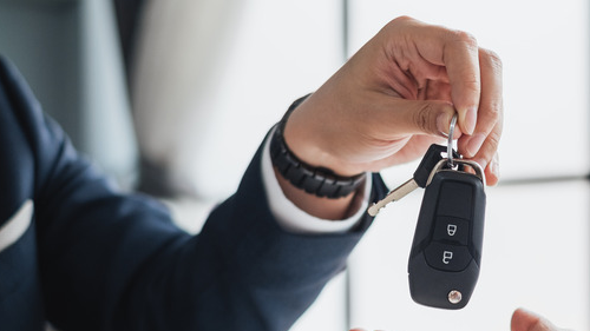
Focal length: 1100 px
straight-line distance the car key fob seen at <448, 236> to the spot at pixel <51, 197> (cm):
35.4
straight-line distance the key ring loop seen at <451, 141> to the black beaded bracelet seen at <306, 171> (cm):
15.6
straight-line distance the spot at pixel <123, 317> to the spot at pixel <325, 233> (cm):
16.5
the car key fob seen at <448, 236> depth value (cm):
54.2
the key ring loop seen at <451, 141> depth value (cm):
55.3
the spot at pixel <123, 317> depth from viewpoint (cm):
75.2
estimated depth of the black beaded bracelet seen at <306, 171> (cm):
68.1
